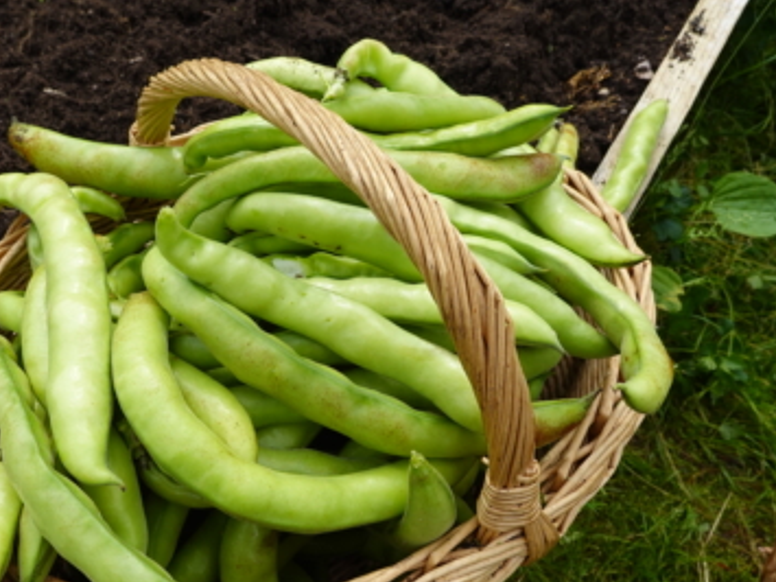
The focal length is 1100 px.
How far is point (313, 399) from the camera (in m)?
0.595
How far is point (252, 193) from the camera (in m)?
0.659
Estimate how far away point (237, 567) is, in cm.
61.5
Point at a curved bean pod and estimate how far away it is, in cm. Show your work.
Location: (215, 456)
Opposite edges: (114, 368), (372, 521)
Size in the image = sqrt((372 - 114)^2 + (521 - 368)^2) = 300 px
Real size: about 15.7 cm
Distance from the camera = focal length * real size / size in the image = 1100 * 15.7 / 300 = 57.6 cm
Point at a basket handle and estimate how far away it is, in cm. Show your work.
Location: (420, 248)
Opposite edges: (219, 60), (556, 541)
Size in the image = sqrt((556 - 219)^2 + (541 - 60)^2) = 587 px
Real size: about 28.5 cm
Distance from the camera = focal length * real size / size in the image = 1100 * 28.5 / 587 = 53.4 cm
